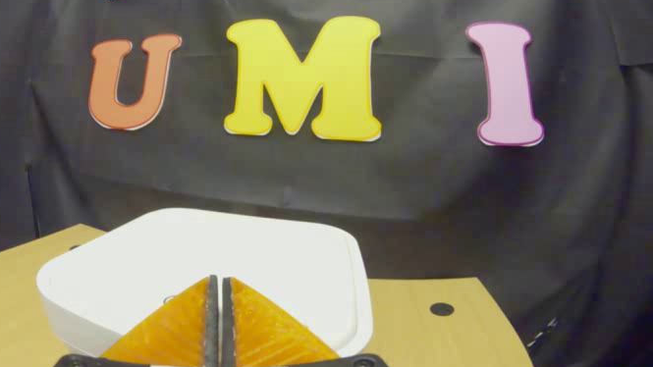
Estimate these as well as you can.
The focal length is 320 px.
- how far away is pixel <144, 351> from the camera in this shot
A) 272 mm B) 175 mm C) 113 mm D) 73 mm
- D
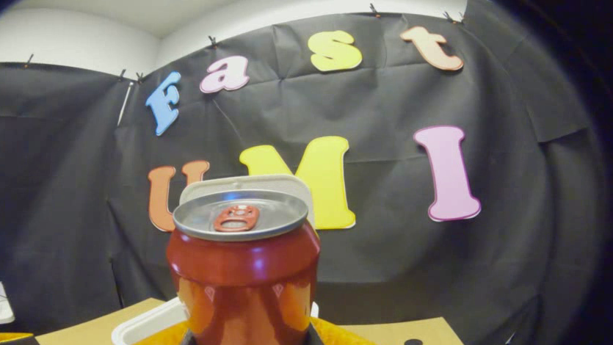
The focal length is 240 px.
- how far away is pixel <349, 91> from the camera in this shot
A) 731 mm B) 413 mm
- A
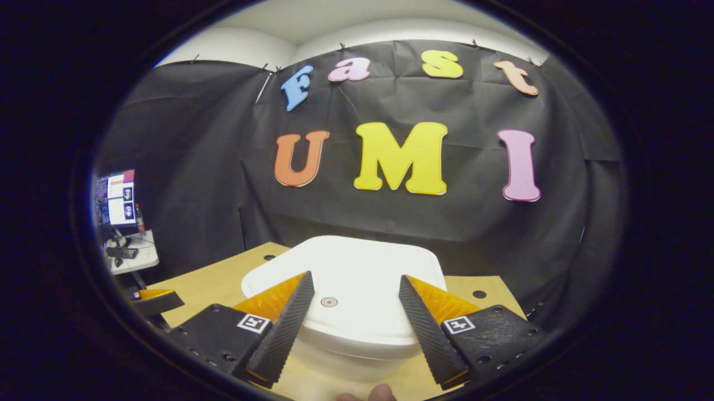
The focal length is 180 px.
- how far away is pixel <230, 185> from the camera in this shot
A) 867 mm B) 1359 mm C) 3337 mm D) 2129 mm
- A
